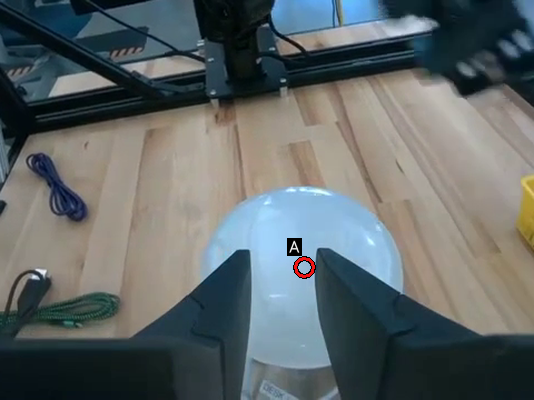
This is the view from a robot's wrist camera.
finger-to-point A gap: 0.051 m
